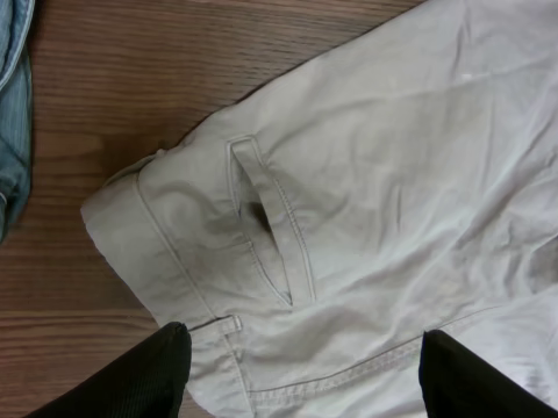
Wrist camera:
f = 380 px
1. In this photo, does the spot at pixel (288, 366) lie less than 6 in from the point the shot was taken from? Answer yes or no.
no
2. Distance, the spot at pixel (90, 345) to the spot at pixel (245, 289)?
approximately 4.8 in
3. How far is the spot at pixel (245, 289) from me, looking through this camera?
approximately 10.9 in
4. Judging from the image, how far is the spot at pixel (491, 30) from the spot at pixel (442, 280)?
approximately 7.8 in
